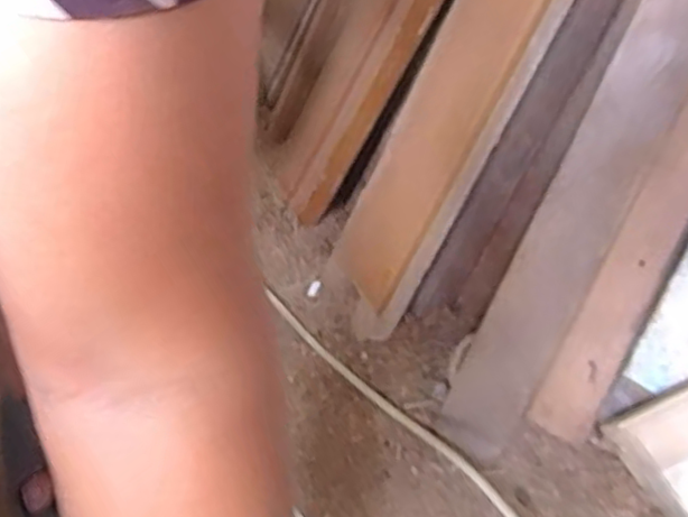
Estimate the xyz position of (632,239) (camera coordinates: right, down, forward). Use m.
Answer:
(0.279, -0.021, 0.711)

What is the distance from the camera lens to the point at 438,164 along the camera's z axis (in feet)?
2.521

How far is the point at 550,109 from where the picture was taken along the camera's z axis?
77.0cm

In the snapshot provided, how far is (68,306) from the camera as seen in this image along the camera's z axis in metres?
0.185

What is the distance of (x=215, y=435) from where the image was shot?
21.0 centimetres

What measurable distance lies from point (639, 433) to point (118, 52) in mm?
653

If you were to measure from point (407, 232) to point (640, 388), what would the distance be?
0.276 meters

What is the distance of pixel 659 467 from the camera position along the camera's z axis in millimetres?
667

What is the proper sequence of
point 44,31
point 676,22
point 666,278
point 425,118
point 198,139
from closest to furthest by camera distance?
point 44,31
point 198,139
point 676,22
point 666,278
point 425,118

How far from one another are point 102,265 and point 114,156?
3.0 cm

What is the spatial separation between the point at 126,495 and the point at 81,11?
0.495ft

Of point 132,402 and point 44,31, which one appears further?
point 132,402

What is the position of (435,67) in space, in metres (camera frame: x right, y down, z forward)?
(0.101, -0.216, 0.783)

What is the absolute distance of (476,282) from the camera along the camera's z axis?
85.2cm

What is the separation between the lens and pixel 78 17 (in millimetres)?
143

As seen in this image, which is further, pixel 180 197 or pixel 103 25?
pixel 180 197

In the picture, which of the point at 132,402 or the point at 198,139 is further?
the point at 132,402

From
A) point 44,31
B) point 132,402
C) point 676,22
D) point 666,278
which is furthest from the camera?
point 666,278

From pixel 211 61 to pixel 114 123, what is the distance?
0.029 m

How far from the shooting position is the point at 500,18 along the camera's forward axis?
0.719m

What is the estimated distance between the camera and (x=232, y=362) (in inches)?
8.12

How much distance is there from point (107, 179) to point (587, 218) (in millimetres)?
577

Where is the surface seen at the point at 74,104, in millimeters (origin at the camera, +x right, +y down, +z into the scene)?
(-62, -35, 152)
